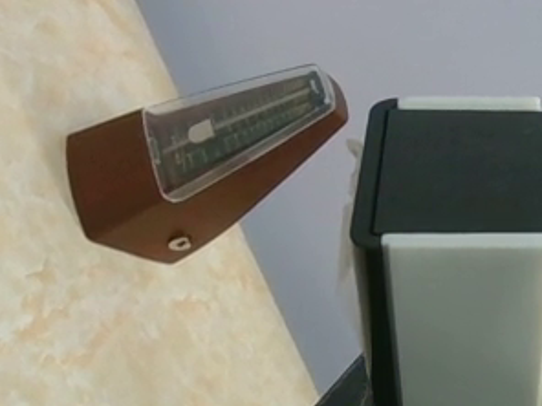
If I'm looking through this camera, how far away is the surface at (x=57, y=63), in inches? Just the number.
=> 27.3
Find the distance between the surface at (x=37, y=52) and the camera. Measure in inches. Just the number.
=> 26.8
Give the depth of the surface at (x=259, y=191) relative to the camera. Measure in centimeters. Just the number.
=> 63.3
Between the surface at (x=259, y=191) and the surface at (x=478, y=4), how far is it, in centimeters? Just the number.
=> 32.4
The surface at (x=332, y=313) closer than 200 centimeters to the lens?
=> yes
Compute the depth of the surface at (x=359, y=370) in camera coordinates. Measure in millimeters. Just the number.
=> 129
